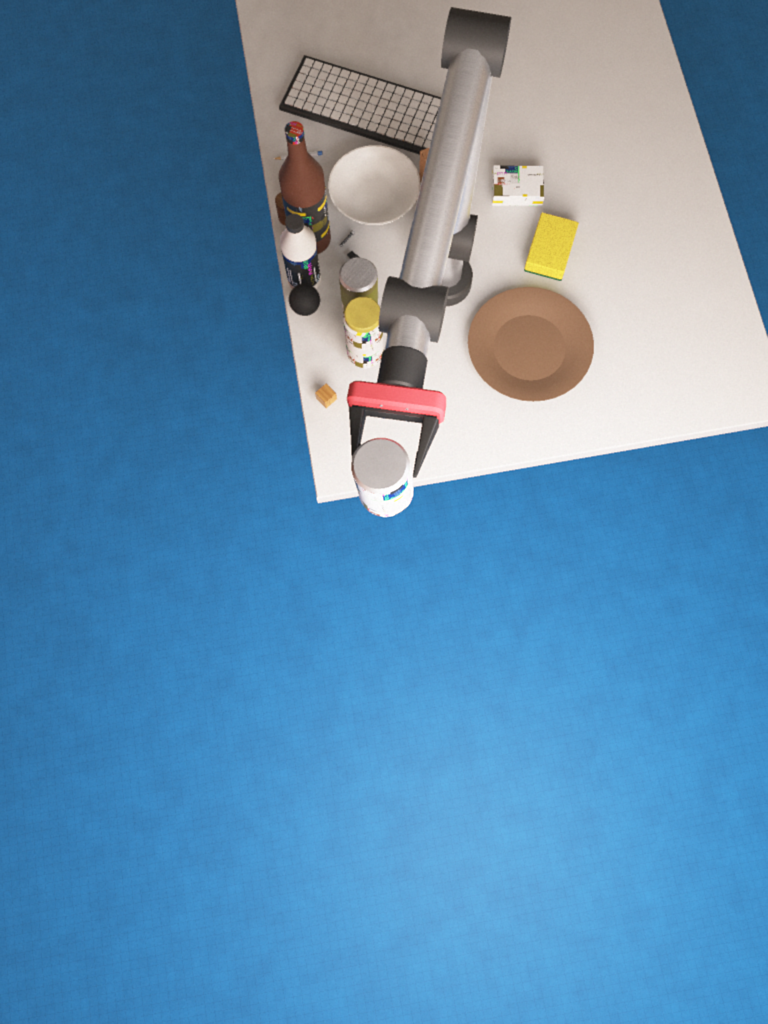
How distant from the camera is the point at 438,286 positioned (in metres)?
1.261

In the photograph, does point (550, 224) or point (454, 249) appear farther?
point (550, 224)

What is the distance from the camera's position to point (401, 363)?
1.226 m

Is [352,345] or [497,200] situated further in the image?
[497,200]

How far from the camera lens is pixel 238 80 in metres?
2.825

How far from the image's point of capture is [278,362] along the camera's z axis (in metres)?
2.563

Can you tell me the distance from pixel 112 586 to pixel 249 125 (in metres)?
1.423

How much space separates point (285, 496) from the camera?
8.053ft

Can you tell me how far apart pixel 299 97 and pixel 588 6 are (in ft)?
2.034

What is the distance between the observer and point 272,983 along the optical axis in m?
2.129

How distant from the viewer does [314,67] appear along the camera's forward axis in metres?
1.833

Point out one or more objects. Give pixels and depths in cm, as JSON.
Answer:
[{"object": "bowl", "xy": [374, 185], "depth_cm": 177.1}, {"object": "can", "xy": [382, 476], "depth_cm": 115.8}]

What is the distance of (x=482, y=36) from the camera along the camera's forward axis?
1248mm

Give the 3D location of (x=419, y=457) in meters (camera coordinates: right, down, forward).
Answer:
(0.046, -0.070, 1.211)

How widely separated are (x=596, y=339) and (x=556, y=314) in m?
0.085

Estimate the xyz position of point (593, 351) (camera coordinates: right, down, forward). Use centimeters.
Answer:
(37.0, -28.3, 165.3)

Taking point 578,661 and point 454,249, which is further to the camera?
point 578,661

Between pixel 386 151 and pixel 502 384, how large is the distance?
51.1 centimetres
